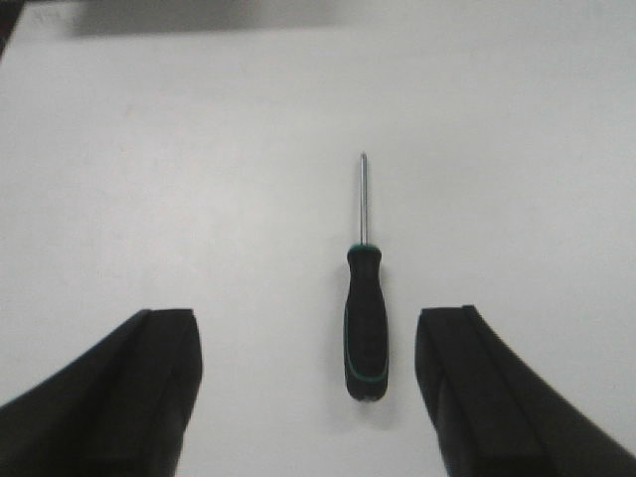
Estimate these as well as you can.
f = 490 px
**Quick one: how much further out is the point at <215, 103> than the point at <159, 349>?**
38.0 centimetres.

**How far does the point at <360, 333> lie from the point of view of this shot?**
31.2 centimetres.

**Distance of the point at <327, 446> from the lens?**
31.0 centimetres.

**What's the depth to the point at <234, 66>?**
50.3 centimetres.

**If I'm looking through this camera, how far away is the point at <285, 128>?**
45.3 centimetres.

